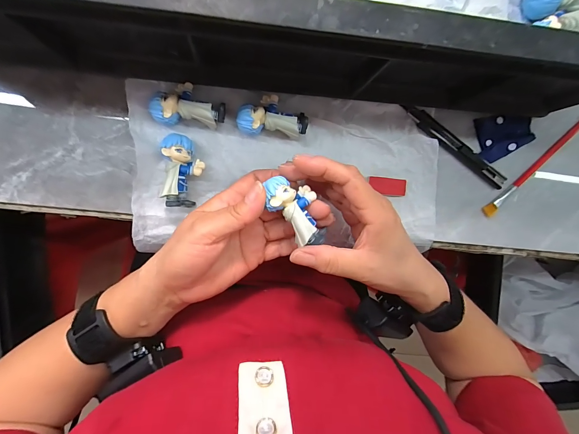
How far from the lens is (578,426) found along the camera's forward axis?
0.81m

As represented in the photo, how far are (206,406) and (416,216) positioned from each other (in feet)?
0.83

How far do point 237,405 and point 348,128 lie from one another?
0.802ft

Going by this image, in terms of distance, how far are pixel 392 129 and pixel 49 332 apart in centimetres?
35.5

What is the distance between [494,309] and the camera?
487mm

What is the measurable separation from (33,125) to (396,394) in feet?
1.15

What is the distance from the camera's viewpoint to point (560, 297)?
19.16 inches

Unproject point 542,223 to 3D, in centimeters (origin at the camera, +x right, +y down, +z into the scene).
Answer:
(27.4, 0.7, 31.7)

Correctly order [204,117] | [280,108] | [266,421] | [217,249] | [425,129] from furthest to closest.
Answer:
[425,129] > [280,108] > [204,117] > [217,249] > [266,421]

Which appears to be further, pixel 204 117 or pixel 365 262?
pixel 204 117

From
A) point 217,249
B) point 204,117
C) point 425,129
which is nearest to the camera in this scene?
point 217,249

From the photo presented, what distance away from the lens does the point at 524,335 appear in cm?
52.4

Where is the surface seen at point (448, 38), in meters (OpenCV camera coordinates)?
(0.095, -0.106, 0.174)

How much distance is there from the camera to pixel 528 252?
32.9 cm

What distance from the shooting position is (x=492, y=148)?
30.7cm

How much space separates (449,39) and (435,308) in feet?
0.68

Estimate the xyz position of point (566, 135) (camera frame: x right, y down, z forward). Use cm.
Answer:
(30.0, -8.8, 31.7)

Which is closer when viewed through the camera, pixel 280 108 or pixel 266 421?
pixel 266 421

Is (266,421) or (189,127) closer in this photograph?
(266,421)

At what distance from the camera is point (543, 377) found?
1.901 feet

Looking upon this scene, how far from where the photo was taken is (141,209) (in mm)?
261

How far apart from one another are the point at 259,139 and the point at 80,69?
153 mm

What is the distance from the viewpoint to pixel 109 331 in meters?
0.22
